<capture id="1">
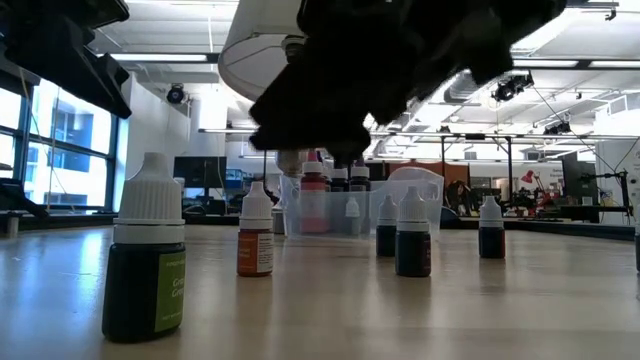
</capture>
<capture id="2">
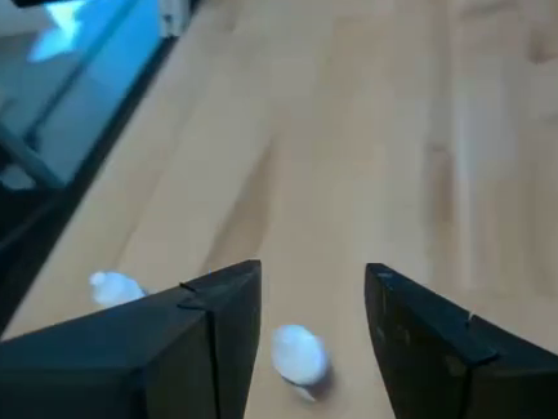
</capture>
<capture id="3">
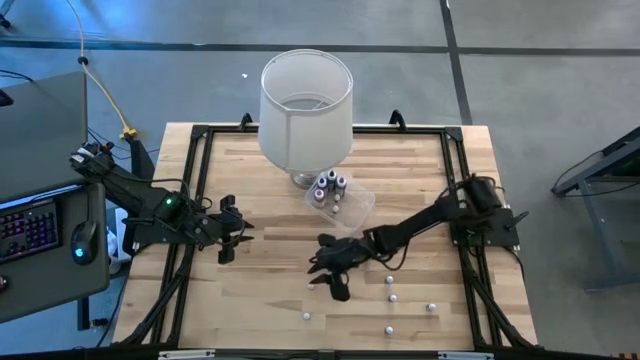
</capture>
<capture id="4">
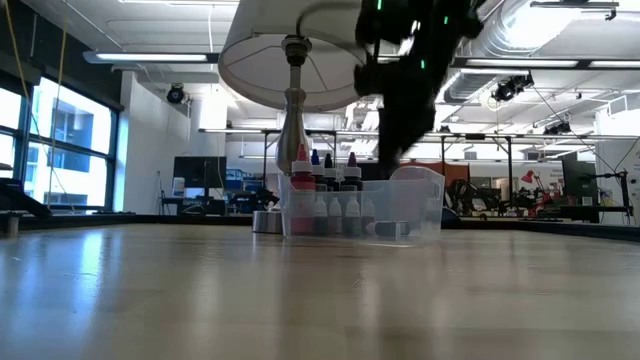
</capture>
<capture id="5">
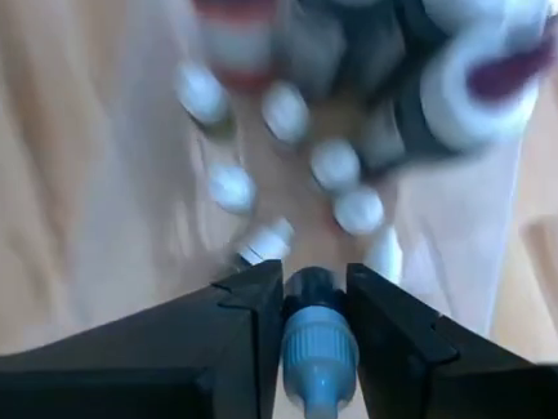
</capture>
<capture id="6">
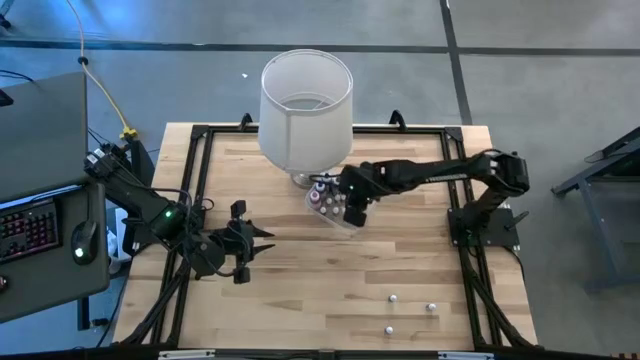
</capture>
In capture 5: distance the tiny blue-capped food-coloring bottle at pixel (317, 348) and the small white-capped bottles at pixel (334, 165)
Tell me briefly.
Best guess: 9.8 centimetres.

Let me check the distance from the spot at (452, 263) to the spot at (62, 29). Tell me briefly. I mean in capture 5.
Roughly 22.7 centimetres in a straight line.

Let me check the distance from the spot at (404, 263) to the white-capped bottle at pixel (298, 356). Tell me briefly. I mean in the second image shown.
Best guess: 7.5 centimetres.

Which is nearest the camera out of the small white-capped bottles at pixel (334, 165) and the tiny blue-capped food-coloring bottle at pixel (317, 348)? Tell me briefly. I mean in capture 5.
Looks like the tiny blue-capped food-coloring bottle.

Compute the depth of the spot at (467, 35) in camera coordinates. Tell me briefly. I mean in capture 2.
27.6 centimetres from the camera.

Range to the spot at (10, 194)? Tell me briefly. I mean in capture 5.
About 20.1 centimetres from the camera.

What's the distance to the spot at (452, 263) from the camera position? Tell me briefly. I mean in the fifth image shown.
Somewhere near 20.4 centimetres.

